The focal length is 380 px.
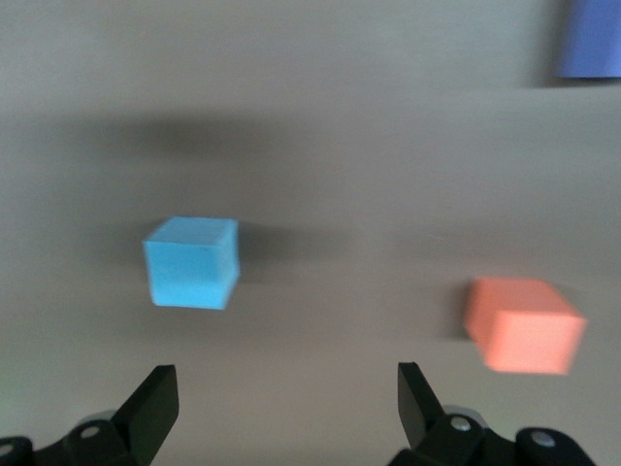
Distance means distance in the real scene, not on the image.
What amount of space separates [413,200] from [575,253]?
0.524 ft

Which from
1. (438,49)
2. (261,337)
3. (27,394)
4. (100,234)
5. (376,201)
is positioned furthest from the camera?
(27,394)

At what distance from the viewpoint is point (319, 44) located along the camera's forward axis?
0.285 meters

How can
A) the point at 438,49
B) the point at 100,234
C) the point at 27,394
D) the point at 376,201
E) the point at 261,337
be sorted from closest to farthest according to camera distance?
the point at 438,49 < the point at 376,201 < the point at 100,234 < the point at 261,337 < the point at 27,394

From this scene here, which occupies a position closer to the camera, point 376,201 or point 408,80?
point 408,80

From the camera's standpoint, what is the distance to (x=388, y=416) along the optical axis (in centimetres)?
42.8

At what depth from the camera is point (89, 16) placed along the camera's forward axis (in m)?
0.285

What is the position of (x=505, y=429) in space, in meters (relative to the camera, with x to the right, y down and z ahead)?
(0.221, 0.224, 0.427)

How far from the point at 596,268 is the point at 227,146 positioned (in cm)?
35.3

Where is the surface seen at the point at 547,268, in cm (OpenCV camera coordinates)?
(21.9, 3.2, 34.7)

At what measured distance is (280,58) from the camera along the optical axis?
29.0 cm

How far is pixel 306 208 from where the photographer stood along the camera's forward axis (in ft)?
1.105

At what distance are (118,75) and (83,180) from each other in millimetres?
100

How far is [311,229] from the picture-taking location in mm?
344

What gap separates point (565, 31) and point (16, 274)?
52.8 cm

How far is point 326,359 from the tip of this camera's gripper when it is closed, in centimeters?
25.0

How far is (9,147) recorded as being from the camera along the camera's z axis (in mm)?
325

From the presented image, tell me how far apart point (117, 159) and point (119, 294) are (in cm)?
14.1

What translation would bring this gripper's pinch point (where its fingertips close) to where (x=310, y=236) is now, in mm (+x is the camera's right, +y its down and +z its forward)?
(8, -58, 183)

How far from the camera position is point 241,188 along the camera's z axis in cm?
33.3

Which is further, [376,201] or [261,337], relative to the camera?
[261,337]

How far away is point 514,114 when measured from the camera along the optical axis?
29.6cm

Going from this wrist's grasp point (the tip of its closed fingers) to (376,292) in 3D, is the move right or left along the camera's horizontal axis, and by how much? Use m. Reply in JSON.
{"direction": "right", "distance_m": 0.073}

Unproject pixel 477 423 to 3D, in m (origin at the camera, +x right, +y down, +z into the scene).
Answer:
(0.046, 0.053, 0.105)

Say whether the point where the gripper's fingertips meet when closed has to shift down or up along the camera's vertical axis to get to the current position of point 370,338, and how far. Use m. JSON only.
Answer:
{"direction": "down", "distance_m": 0.047}

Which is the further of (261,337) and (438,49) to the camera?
(261,337)

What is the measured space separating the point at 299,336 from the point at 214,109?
0.235 m
